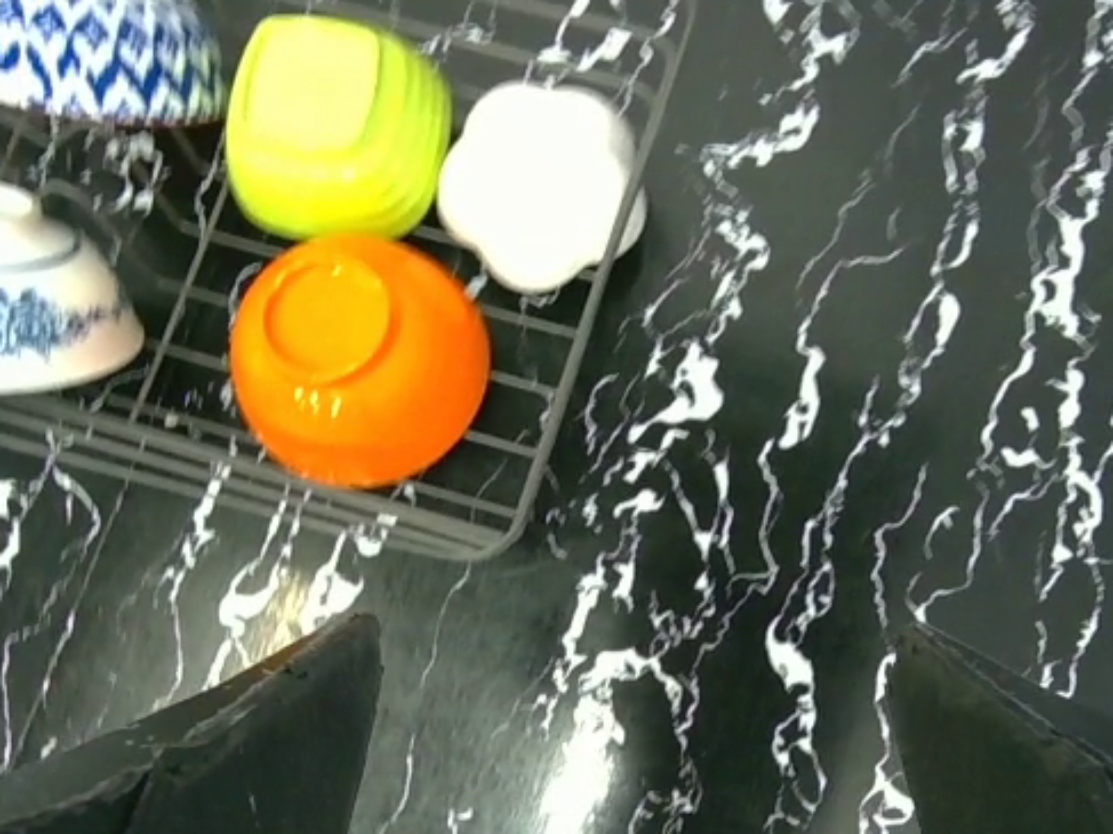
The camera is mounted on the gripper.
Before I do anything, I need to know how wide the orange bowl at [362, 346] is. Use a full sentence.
Edge to edge, the orange bowl at [362, 346] spans 4.3 inches.
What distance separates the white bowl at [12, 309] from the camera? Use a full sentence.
The white bowl at [12, 309] appears at a camera distance of 13.6 inches.
